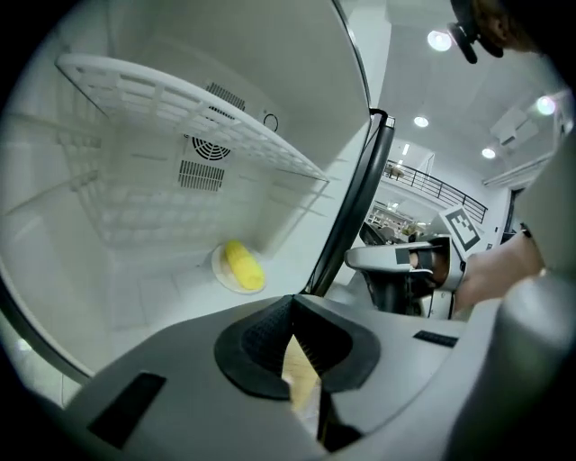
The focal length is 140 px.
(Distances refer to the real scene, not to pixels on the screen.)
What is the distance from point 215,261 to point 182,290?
0.355 ft

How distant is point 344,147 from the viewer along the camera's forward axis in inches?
9.74

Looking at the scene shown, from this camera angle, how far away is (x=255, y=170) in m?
0.314

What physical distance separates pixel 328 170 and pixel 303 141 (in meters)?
0.103

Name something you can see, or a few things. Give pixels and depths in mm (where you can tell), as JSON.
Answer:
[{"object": "corn", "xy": [242, 264], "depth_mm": 254}, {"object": "small white plate", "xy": [220, 269], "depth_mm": 274}, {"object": "white wire shelf", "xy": [179, 98]}]

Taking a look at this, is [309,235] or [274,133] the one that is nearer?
[274,133]

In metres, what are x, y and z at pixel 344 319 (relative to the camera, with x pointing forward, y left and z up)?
(0.064, -0.030, -0.049)

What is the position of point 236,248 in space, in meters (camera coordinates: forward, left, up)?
(0.296, 0.122, -0.043)

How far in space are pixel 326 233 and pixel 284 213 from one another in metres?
0.115

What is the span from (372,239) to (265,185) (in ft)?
5.432

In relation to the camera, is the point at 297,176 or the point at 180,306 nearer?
the point at 180,306

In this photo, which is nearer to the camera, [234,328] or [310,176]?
[234,328]

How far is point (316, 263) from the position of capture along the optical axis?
309 millimetres

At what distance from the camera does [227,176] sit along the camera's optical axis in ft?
0.881

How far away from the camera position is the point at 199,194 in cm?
23.7

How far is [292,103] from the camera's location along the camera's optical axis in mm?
246

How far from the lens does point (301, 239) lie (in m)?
0.319

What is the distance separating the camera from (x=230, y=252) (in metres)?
0.288
